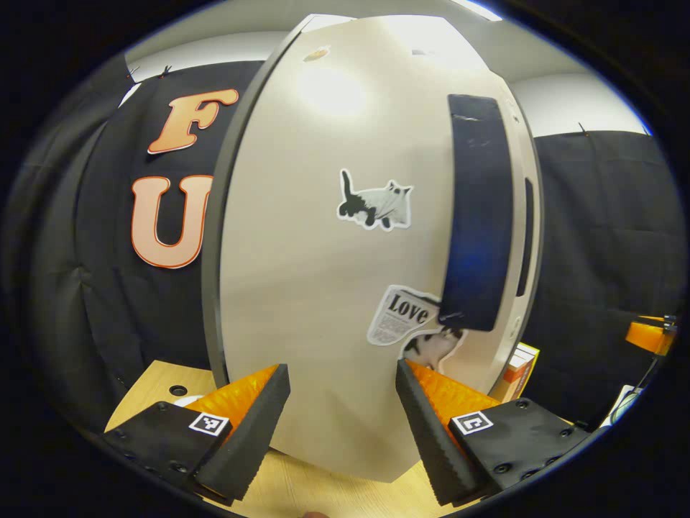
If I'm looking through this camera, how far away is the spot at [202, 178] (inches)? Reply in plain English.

The z-distance from the camera to the spot at [202, 178] is 21.8 in.

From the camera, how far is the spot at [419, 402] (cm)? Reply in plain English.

The camera sees the spot at [419, 402] at a depth of 8.8 cm.

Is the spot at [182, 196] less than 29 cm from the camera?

no

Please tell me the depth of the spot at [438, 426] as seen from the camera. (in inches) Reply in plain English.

The depth of the spot at [438, 426] is 2.5 in.

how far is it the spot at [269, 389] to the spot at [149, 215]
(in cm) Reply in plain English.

The 3D distance between the spot at [269, 389] and the spot at [149, 215] comes to 75.4 cm.

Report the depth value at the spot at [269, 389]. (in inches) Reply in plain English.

From the viewpoint of this photo, the spot at [269, 389] is 4.1 in away.

